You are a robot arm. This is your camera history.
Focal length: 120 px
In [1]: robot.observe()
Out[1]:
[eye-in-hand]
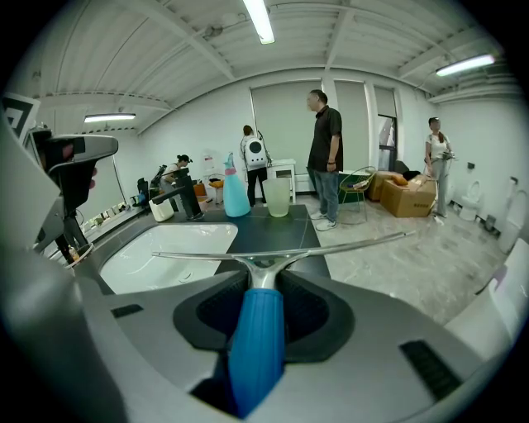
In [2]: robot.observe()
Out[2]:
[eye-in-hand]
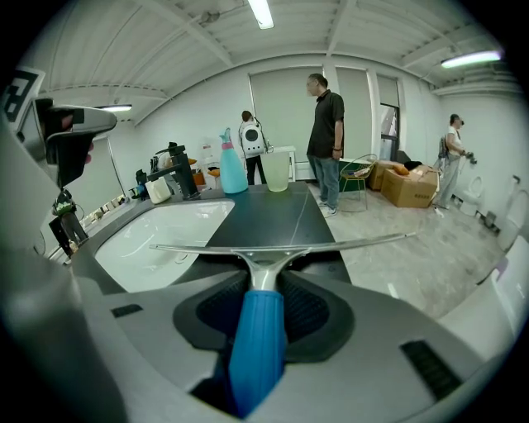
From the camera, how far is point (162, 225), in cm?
39 cm
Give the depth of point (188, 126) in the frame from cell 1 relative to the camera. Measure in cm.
251 cm
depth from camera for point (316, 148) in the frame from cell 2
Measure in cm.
116 cm
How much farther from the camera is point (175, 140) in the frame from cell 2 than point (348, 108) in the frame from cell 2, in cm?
87 cm
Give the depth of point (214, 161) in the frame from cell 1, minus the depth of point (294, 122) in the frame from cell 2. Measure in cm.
61 cm
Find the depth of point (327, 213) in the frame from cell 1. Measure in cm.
146 cm
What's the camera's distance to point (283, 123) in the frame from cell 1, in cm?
228 cm
